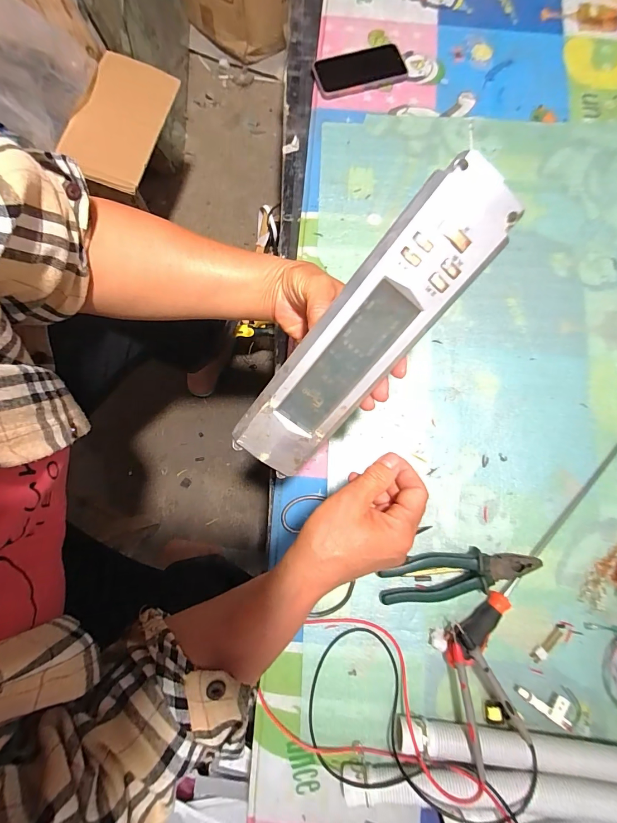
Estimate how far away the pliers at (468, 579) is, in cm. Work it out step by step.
Edges: (380, 577), (539, 559)
True span across the line of sight ≈ 19.9 cm
Span in the image = √((539 − 380)² + (577 − 559)²) = 160 px
Focal length ≈ 360 px
Distance = focal length × true span / span in the image = 360 × 19.9 / 160 = 44.8 cm
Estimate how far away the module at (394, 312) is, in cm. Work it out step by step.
Edges: (499, 172), (266, 465)
True span across the line of sight ≈ 29.9 cm
Span in the image = √((499 − 266)² + (465 − 172)²) = 374 px
Distance = focal length × true span / span in the image = 360 × 29.9 / 374 = 28.8 cm
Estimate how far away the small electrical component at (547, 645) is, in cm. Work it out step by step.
Edges: (566, 623), (533, 661)
True span across the line of sight ≈ 6.2 cm
Span in the image = √((566 − 533)² + (661 − 623)²) = 50 px
Distance = focal length × true span / span in the image = 360 × 6.2 / 50 = 44.6 cm
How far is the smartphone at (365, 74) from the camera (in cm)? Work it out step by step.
Edges: (314, 82), (403, 61)
True span across the line of sight ≈ 15.7 cm
Span in the image = √((403 − 314)² + (82 − 61)²) = 91 px
Distance = focal length × true span / span in the image = 360 × 15.7 / 91 = 62.1 cm
